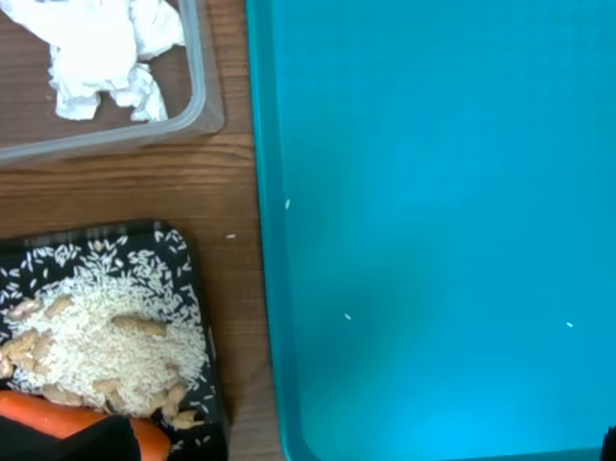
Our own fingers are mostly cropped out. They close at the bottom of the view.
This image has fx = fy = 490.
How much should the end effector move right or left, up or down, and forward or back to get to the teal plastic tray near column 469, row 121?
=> Right: 7.1 cm; up: 1.5 cm; forward: 28.8 cm.
